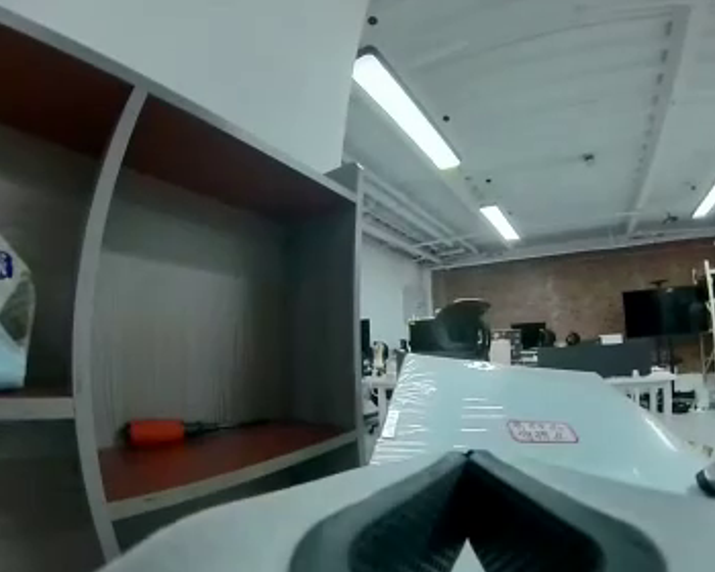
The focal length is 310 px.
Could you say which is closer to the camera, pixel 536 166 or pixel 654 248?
pixel 536 166

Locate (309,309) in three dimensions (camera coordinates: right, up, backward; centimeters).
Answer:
(-6.1, -2.9, -40.6)

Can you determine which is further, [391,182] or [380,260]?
[380,260]

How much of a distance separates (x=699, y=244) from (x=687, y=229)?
1.017 feet

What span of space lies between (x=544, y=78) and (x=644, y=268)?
11.666ft

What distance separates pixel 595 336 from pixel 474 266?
7.232 ft

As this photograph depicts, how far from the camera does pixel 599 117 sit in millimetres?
1827

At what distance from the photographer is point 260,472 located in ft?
0.790

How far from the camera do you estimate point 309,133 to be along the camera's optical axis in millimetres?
509

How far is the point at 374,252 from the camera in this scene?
4.600 m

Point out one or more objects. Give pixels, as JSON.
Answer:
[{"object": "folder", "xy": [511, 421]}]

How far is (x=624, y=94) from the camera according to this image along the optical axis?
60.03 inches

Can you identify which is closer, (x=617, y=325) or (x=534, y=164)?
(x=534, y=164)

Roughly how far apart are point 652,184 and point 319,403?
13.911 ft

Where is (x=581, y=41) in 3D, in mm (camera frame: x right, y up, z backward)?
(1218, 1580, -1282)

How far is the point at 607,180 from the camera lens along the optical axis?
2.630 metres

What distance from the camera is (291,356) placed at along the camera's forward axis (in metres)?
0.417

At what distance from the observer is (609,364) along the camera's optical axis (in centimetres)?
153.3
